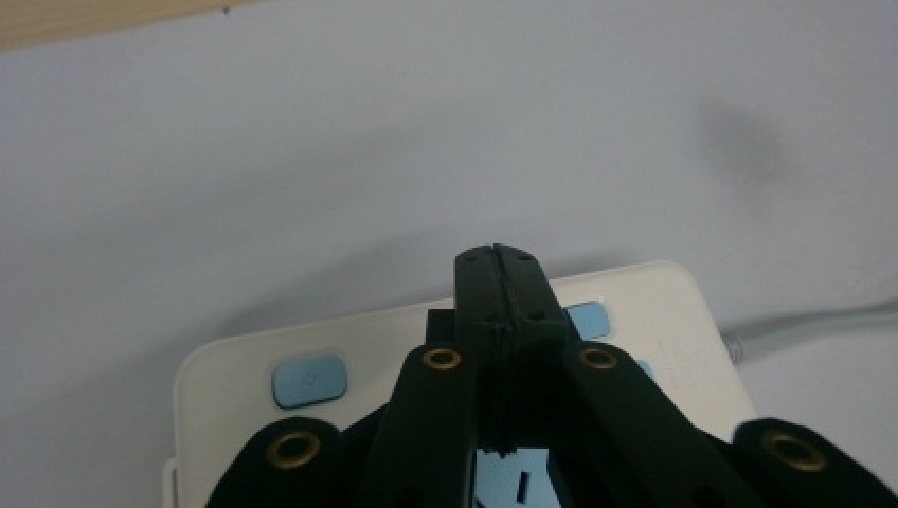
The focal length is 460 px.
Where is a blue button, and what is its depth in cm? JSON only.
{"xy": [310, 379], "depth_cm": 11.9}
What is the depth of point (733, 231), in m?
0.217
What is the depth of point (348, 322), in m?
0.128
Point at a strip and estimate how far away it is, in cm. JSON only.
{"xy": [655, 318], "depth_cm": 15.2}
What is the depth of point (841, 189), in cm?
24.7
